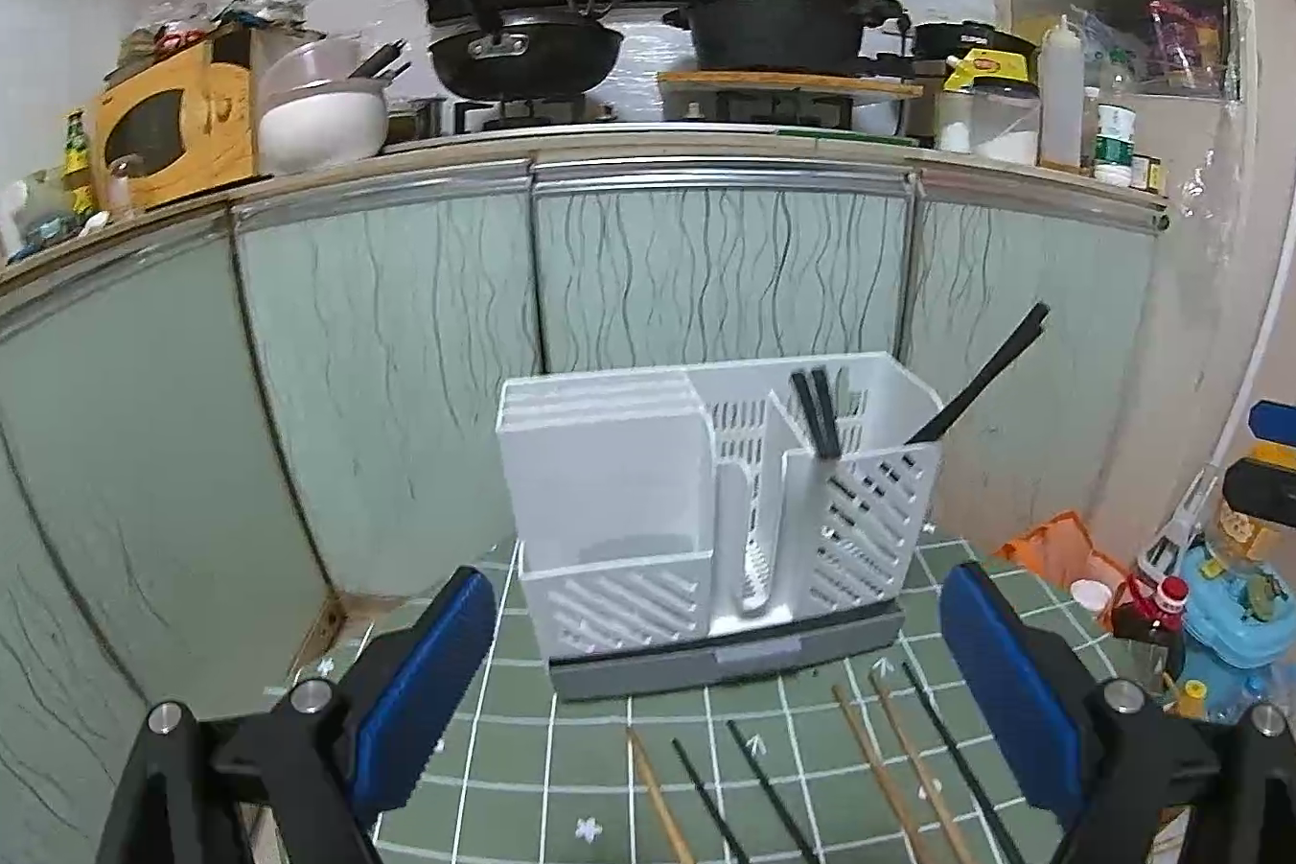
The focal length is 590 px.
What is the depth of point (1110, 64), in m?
0.626
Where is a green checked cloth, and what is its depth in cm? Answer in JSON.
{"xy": [520, 837], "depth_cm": 24.6}
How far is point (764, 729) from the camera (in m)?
0.324
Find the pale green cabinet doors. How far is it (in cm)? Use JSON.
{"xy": [713, 279], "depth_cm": 68.2}
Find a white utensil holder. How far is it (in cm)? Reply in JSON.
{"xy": [713, 510], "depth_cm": 30.0}
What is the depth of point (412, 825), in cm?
23.8
